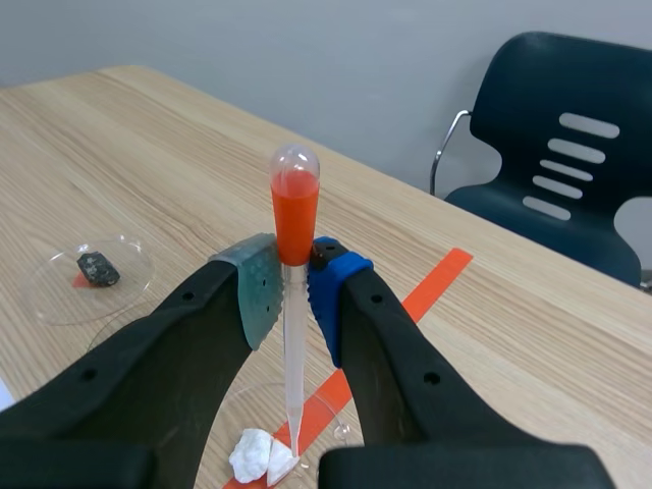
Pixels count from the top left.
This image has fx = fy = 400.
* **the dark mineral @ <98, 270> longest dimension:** 3 cm.
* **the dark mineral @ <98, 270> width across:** 2 cm.
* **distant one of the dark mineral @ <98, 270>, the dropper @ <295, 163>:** The dark mineral.
